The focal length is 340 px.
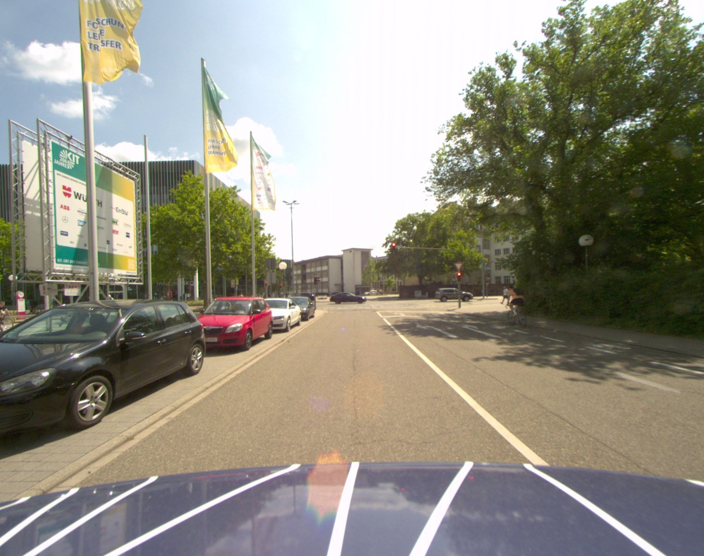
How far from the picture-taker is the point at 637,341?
394 inches

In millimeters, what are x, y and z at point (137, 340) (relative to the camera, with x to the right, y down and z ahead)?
(-3478, 1014, 5434)

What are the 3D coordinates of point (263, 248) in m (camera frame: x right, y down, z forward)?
(-8.38, -2.76, 31.94)

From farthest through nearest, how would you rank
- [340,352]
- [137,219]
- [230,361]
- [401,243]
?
1. [401,243]
2. [137,219]
3. [340,352]
4. [230,361]

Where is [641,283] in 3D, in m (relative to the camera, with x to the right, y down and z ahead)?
(10.20, 0.20, 11.74)

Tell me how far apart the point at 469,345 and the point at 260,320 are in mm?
6504

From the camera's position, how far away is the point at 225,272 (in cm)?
2804

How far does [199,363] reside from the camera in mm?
6728

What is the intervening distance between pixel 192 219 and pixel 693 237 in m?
31.7

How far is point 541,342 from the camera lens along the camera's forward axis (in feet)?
33.9

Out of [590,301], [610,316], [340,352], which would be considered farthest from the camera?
[590,301]

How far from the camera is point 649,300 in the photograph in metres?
11.1

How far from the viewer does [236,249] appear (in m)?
27.5

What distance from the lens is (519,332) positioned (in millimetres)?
13126

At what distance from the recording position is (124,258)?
10277 millimetres

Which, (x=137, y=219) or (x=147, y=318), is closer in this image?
(x=147, y=318)

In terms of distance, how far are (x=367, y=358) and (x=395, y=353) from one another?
0.98 meters

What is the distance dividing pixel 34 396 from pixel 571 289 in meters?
17.5

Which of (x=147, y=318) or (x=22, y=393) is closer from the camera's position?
(x=22, y=393)

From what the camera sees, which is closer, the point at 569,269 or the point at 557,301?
the point at 557,301

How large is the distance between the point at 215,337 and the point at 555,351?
894 centimetres

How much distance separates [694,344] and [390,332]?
359 inches

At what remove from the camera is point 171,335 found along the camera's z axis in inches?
244
